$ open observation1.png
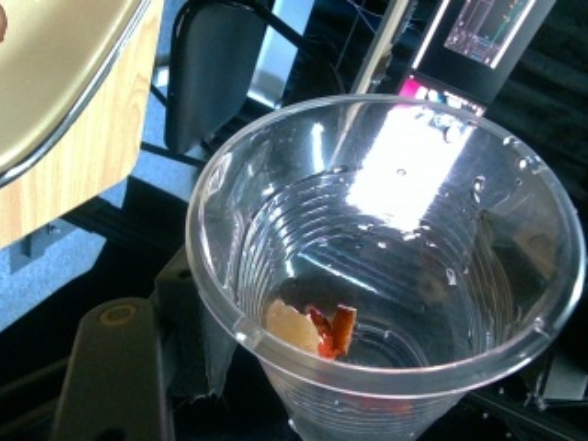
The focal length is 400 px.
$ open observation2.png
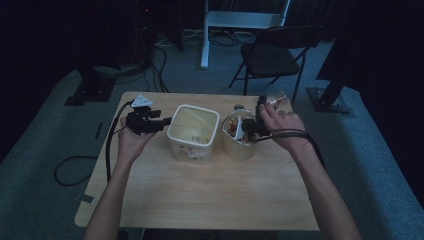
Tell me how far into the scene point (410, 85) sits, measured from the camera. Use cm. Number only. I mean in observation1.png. 166
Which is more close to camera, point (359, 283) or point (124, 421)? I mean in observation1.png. point (124, 421)
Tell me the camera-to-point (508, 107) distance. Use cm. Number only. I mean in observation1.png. 196
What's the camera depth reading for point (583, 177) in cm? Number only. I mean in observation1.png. 201
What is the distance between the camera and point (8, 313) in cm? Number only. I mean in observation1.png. 125
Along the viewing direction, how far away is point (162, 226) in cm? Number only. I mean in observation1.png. 133
